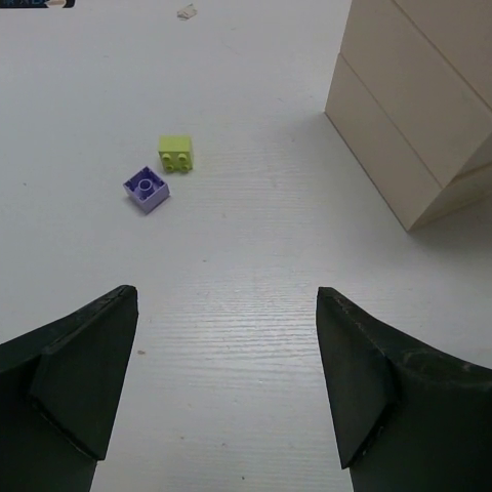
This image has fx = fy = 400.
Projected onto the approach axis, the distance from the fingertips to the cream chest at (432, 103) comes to 18.5 cm.
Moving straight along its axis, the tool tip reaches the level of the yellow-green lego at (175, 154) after 25.3 cm.
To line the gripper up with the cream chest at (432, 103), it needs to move 14.3 cm to the right.
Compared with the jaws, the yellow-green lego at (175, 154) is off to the left.
